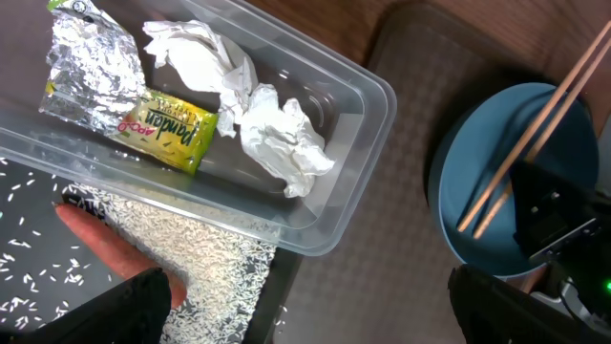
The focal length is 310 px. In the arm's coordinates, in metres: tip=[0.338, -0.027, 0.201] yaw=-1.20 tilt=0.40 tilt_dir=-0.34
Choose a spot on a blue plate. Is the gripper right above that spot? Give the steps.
Blue plate: pixel (480, 139)
Going straight down, the gripper lands at: (249, 175)
Gap right in the picture ≈ 0.254 m
Gap up in the picture ≈ 0.032 m
Picture right, in the arm's axes = (cos(yaw), sin(yaw)) = (cos(-1.20), sin(-1.20)) = (0.362, -0.932)
Picture up, in the arm's axes = (-sin(yaw), cos(yaw)) = (0.932, 0.362)
Move = gap right × picture right + gap up × picture up = 0.254 × (0.362, -0.932) + 0.032 × (0.932, 0.362) = (0.122, -0.225) m
Goal = tip + move = (0.338, -0.027) + (0.122, -0.225) = (0.460, -0.252) m
Distance to move = √(0.122² + (-0.225)²) = 0.256 m
Lined up (within 0.02 m)? 0.256 ≥ 0.02, so no
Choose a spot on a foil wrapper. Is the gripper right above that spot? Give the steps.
Foil wrapper: pixel (96, 87)
Going straight down, the gripper lands at: (249, 175)
Gap right in the picture ≈ -0.118 m
Gap up in the picture ≈ 0.076 m
Picture right, in the arm's axes = (cos(yaw), sin(yaw)) = (cos(-1.20), sin(-1.20)) = (0.362, -0.932)
Picture up, in the arm's axes = (-sin(yaw), cos(yaw)) = (0.932, 0.362)
Move = gap right × picture right + gap up × picture up = -0.118 × (0.362, -0.932) + 0.076 × (0.932, 0.362) = (0.028, 0.137) m
Goal = tip + move = (0.338, -0.027) + (0.028, 0.137) = (0.366, 0.110) m
Distance to move = √(0.028² + 0.137²) = 0.140 m
Lined up (within 0.02 m)? 0.140 ≥ 0.02, so no
